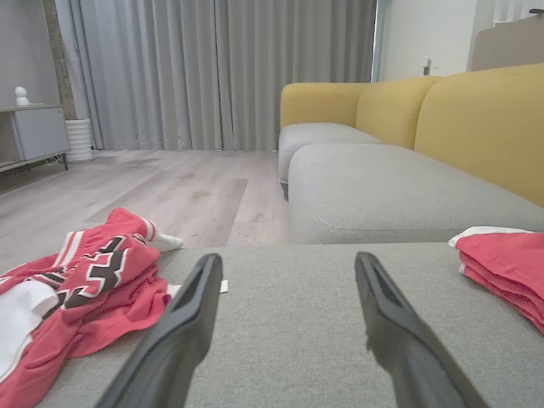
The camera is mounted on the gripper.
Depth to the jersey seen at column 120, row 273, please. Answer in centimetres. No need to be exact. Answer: 31 centimetres.
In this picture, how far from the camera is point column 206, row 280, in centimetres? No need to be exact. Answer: 9 centimetres.
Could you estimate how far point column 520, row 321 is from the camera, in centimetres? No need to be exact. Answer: 28 centimetres.
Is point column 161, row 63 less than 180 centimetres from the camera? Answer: No.
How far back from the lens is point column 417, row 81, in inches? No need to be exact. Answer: 70 inches.
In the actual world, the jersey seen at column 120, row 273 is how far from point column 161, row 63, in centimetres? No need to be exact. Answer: 375 centimetres.
